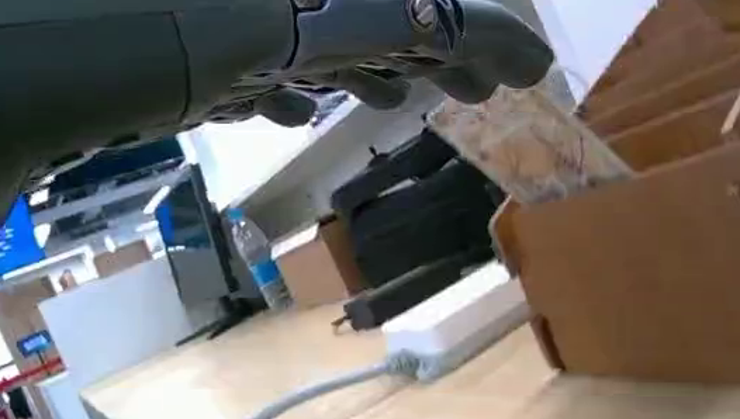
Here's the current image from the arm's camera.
Q1. which is deeper the spot at (528, 141) or the surface at (512, 252)
A1. the surface at (512, 252)

Q2. Let me know the depth of the surface at (457, 121). I need it in meters.
A2. 0.232 meters

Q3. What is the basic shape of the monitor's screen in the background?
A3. Rectangular

Q4. how far away is the surface at (715, 48) from the camera in this shot
I need it in meters.
A4. 0.261 meters

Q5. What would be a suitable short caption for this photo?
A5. Robot hand working above a cluttered desk

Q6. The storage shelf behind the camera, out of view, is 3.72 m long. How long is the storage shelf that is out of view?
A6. 3.72 m

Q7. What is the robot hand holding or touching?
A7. A flat, mottled beige and white piece

